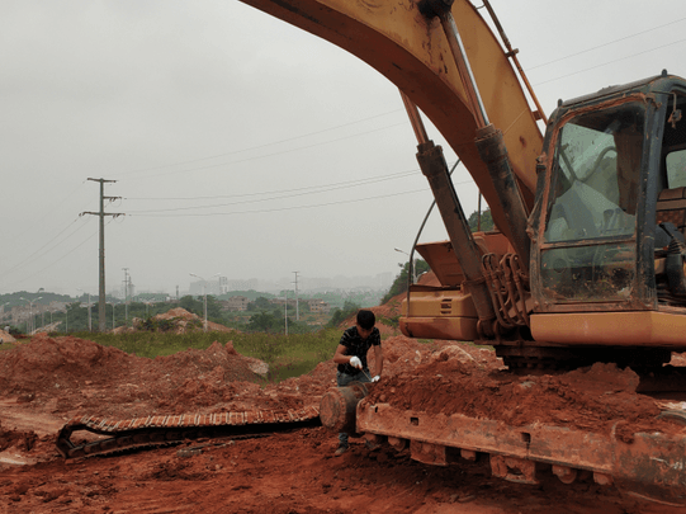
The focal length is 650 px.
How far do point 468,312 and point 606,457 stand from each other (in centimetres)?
190

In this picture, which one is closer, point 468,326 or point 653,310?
point 653,310

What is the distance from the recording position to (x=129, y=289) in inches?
2742

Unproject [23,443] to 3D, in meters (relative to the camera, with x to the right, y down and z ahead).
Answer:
(-3.36, 1.97, 7.20)

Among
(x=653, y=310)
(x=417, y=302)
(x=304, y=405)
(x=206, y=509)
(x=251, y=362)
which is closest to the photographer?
(x=653, y=310)

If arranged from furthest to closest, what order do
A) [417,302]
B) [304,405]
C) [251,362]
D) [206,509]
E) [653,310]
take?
[251,362] > [304,405] > [417,302] > [206,509] > [653,310]

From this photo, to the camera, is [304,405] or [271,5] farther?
[304,405]

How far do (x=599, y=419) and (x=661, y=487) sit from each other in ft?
1.57

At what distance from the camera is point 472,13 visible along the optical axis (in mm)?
4793

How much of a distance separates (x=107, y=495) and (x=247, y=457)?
1.39m

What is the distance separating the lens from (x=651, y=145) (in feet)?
12.6

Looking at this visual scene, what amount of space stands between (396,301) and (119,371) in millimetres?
20382

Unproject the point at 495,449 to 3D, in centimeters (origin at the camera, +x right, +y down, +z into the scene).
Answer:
(91, 115, 384)

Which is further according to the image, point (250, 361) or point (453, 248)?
point (250, 361)

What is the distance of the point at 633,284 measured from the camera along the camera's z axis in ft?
12.2

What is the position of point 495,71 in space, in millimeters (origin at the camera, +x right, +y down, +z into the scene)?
(1153, -1399, 4876)

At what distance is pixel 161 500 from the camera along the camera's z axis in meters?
4.82

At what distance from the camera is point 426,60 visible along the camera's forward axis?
14.3 ft

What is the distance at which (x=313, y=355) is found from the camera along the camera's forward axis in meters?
14.8

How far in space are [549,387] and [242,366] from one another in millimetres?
9434

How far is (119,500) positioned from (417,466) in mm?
2242

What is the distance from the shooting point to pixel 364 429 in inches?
190

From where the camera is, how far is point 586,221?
13.4ft
